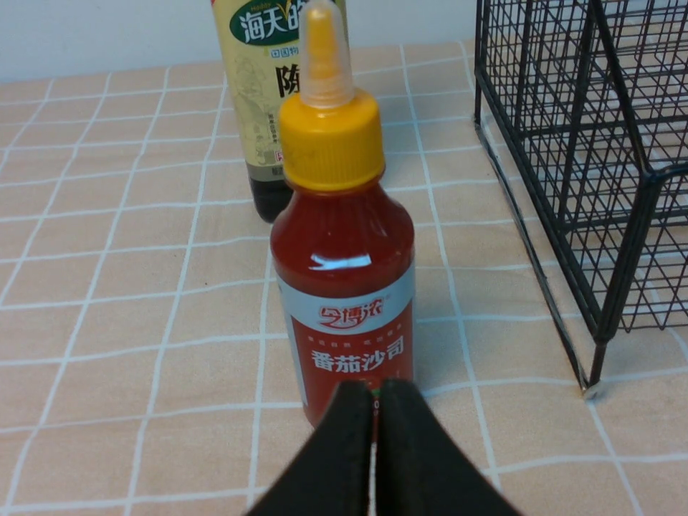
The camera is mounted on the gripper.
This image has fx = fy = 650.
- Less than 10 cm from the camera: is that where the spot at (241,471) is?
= nope
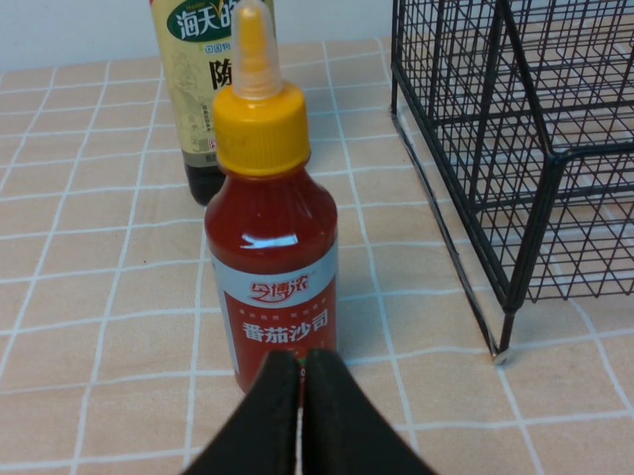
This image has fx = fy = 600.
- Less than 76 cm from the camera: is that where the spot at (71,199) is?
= yep
